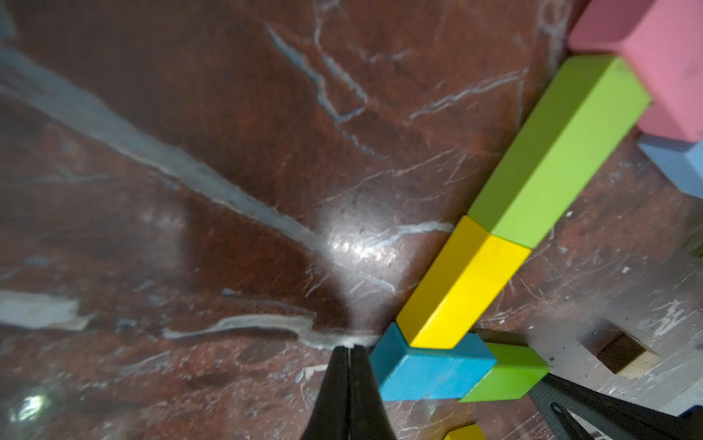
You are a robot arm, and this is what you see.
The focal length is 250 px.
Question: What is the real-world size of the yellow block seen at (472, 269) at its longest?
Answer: 0.049 meters

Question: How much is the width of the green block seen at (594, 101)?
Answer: 0.026 meters

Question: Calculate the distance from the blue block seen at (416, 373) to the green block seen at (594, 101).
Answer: 0.102 meters

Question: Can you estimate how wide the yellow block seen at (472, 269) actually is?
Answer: 0.027 meters

